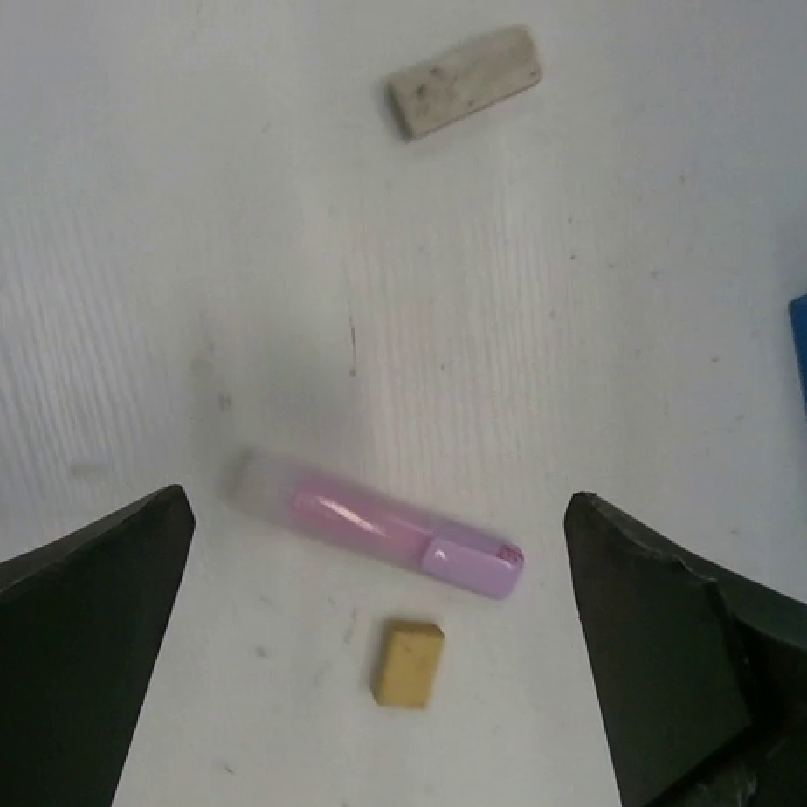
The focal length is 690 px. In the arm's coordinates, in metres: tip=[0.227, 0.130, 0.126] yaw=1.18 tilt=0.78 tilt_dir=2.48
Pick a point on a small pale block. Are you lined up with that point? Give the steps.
Small pale block: at (496, 65)
Going straight down, the gripper lands at: (312, 431)
Error right in the picture ≈ 0.064 m
Error up in the picture ≈ 0.131 m
Picture right, in the arm's axes = (cos(yaw), sin(yaw)) = (cos(1.18), sin(1.18)) = (0.381, 0.925)
Picture up, in the arm's axes = (-sin(yaw), cos(yaw)) = (-0.925, 0.381)
Move = error right × picture right + error up × picture up = 0.064 × (0.381, 0.925) + 0.131 × (-0.925, 0.381) = (-0.097, 0.109) m
Goal = tip + move = (0.227, 0.130) + (-0.097, 0.109) = (0.130, 0.239) m
Distance to move = √((-0.097)² + 0.109²) = 0.146 m
Lined up (within 0.02 m)? 0.146 ≥ 0.02, so no
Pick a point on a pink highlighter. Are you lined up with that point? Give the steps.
Pink highlighter: at (318, 505)
Going straight down, the gripper lands at: (312, 431)
Error right in the picture ≈ 0.002 m
Error up in the picture ≈ -0.029 m
Picture right, in the arm's axes = (cos(yaw), sin(yaw)) = (cos(1.18), sin(1.18)) = (0.381, 0.925)
Picture up, in the arm's axes = (-sin(yaw), cos(yaw)) = (-0.925, 0.381)
Move = error right × picture right + error up × picture up = 0.002 × (0.381, 0.925) + (-0.029) × (-0.925, 0.381) = (0.028, -0.009) m
Goal = tip + move = (0.227, 0.130) + (0.028, -0.009) = (0.255, 0.121) m
Distance to move = √(0.028² + (-0.009)²) = 0.029 m
Lined up (within 0.02 m)? 0.029 ≥ 0.02, so no
